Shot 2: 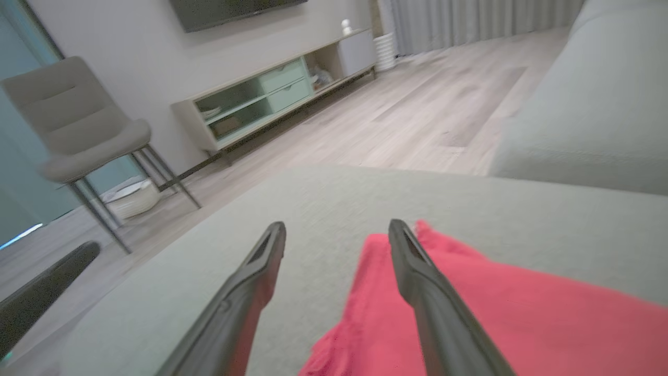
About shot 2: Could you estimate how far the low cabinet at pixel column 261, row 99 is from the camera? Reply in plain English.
By my estimate, the low cabinet at pixel column 261, row 99 is 194.5 cm from the camera.
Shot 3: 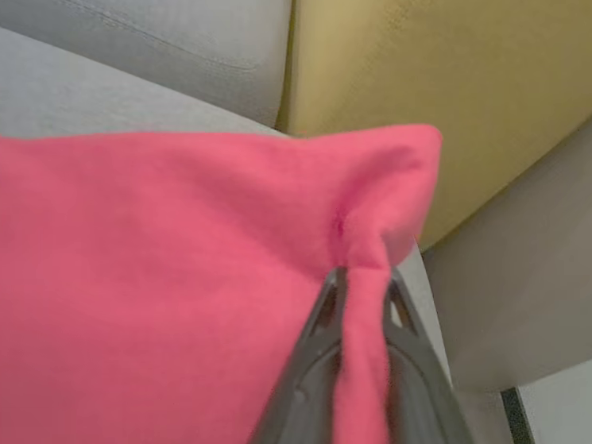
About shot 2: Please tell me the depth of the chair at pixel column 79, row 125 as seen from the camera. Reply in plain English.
Measured from the camera, the chair at pixel column 79, row 125 is 116.0 cm away.
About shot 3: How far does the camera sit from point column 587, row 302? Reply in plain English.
The range from the camera to point column 587, row 302 is 41.0 cm.
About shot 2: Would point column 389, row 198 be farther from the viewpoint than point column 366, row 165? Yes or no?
No
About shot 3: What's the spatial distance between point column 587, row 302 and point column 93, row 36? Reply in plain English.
The real-world distance between point column 587, row 302 and point column 93, row 36 is approximately 60.3 cm.
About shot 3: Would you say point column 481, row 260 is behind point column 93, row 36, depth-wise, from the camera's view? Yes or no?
Yes
